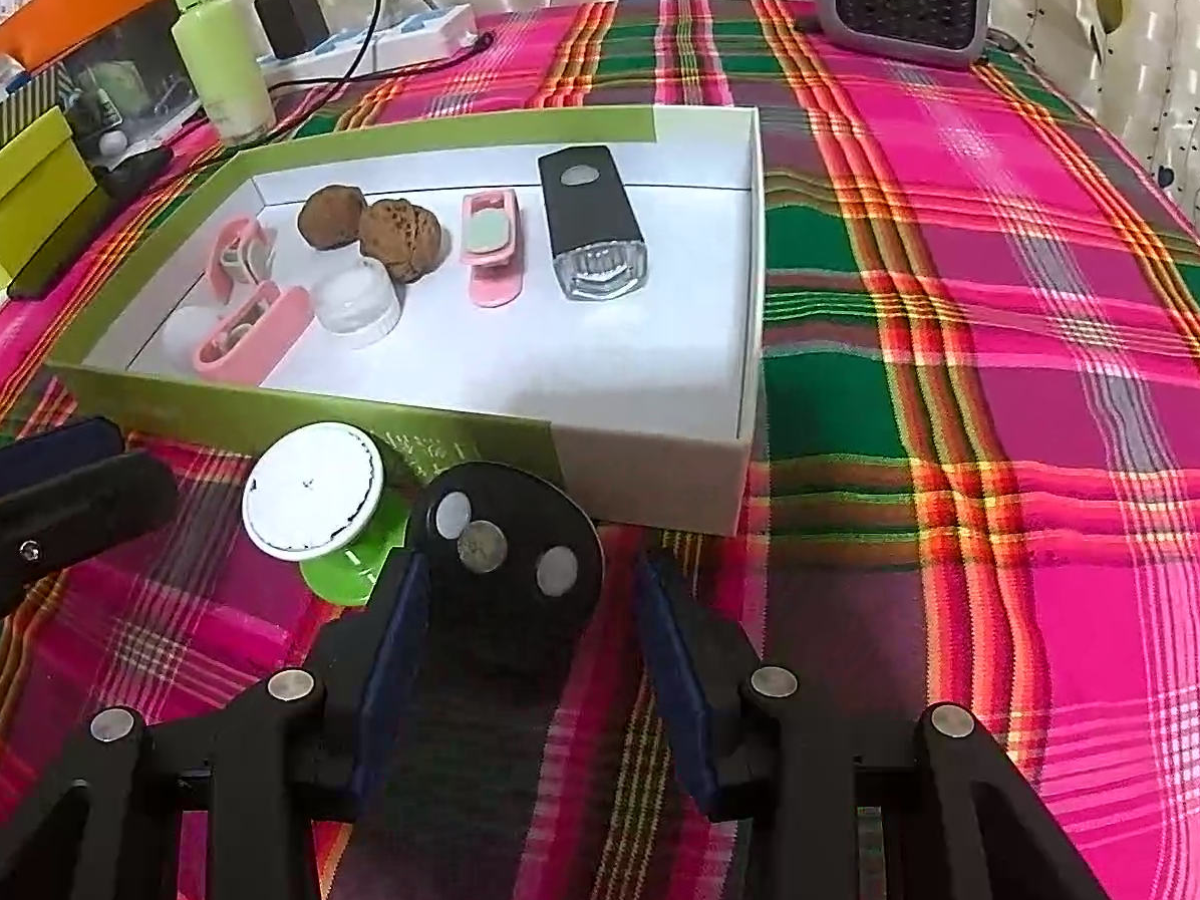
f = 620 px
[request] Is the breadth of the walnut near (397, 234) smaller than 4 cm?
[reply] Yes.
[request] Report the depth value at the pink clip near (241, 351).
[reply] Roughly 19 cm.
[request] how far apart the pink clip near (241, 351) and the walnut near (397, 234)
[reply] Looks like 6 cm.
